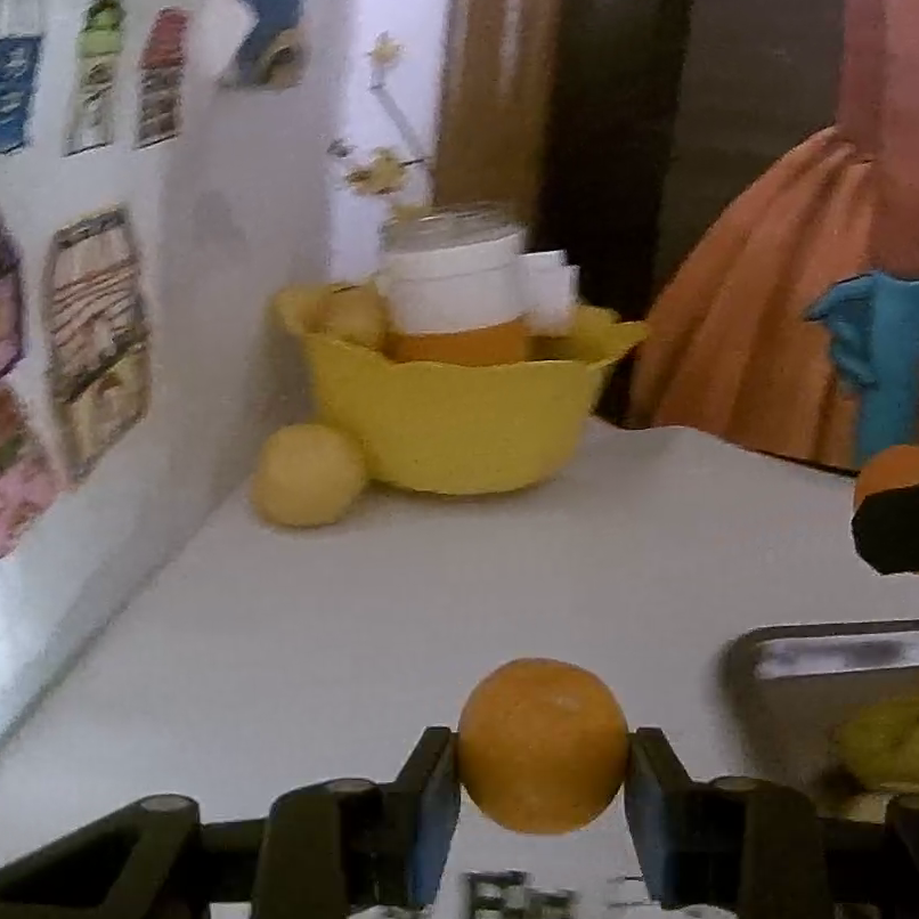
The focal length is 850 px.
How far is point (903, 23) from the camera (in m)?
0.626
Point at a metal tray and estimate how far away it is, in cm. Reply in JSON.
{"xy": [790, 683], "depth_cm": 37.9}
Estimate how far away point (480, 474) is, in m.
0.475
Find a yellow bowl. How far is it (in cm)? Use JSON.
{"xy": [434, 427], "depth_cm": 44.3}
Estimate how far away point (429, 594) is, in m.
0.411
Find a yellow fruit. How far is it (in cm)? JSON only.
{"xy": [308, 472], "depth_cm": 43.0}
